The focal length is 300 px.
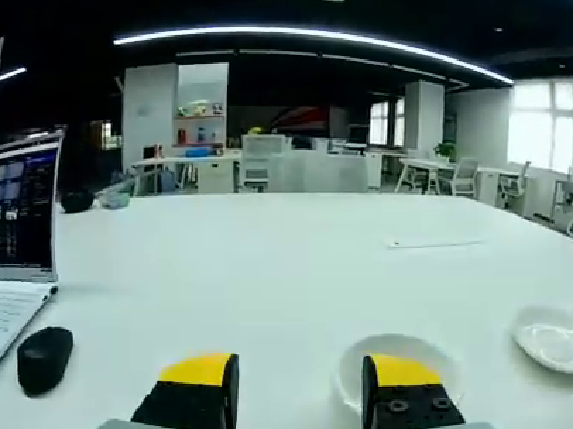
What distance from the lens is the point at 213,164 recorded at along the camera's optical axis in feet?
10.38

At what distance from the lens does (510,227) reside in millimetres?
771

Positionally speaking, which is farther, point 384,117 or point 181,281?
point 384,117

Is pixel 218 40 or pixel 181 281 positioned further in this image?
pixel 218 40

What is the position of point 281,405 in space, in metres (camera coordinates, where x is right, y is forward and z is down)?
(-0.005, 0.225, 0.169)

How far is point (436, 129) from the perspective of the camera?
581.6 centimetres

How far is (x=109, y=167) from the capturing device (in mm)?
5008

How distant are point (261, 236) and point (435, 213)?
0.61 m

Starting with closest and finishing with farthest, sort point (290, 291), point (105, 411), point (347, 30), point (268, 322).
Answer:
point (105, 411) → point (268, 322) → point (290, 291) → point (347, 30)

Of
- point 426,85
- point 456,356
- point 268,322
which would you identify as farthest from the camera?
point 426,85

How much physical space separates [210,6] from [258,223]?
322.8cm

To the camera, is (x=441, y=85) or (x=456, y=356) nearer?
(x=456, y=356)

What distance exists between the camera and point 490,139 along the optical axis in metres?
5.09

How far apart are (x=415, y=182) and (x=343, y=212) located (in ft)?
13.37

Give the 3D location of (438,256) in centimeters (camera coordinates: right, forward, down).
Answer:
(31.7, 56.2, 8.6)

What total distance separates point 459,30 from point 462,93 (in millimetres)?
3431

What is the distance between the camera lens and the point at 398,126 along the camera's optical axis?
5.91 meters

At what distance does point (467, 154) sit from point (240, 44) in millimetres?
5296

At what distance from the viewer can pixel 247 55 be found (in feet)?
16.11

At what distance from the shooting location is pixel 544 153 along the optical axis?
380.8cm

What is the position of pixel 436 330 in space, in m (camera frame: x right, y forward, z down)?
(0.191, 0.323, 0.147)

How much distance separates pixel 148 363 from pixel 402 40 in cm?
464.1

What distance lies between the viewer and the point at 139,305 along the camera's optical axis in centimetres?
37.0
